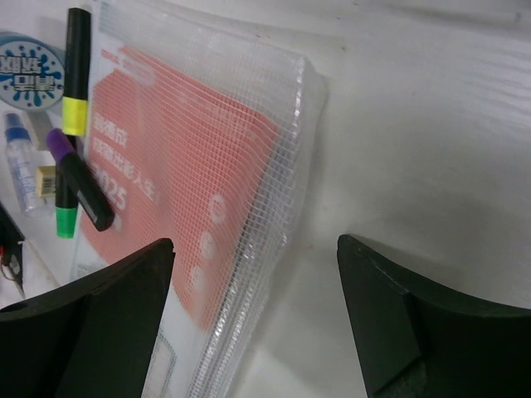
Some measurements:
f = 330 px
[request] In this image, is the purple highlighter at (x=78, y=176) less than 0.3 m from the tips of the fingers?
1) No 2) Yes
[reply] 2)
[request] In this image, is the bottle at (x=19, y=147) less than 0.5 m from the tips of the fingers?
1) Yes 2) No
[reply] 1)
